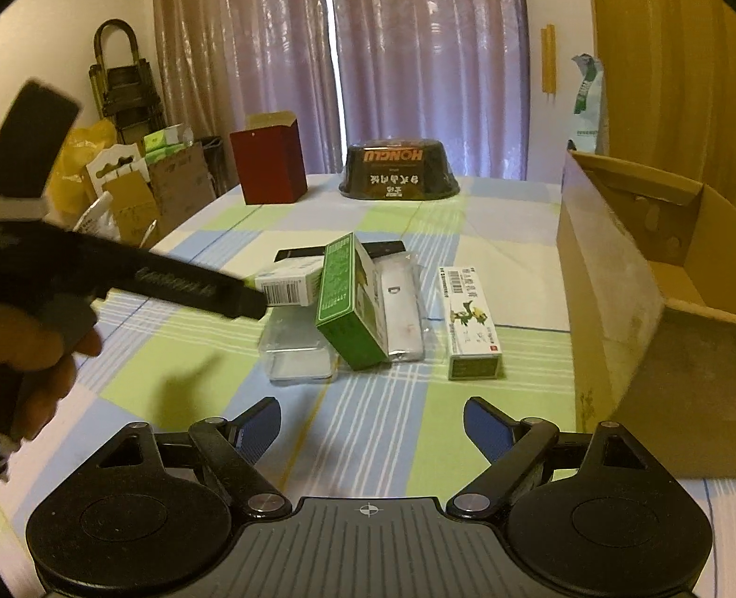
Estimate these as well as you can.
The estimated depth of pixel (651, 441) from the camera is 13.9 cm.
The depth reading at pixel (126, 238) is 110.3 cm.
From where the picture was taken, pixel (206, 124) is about 163.4 cm away.
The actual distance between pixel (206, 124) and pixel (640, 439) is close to 210.6 cm.
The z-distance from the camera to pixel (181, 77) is 146.7 cm.
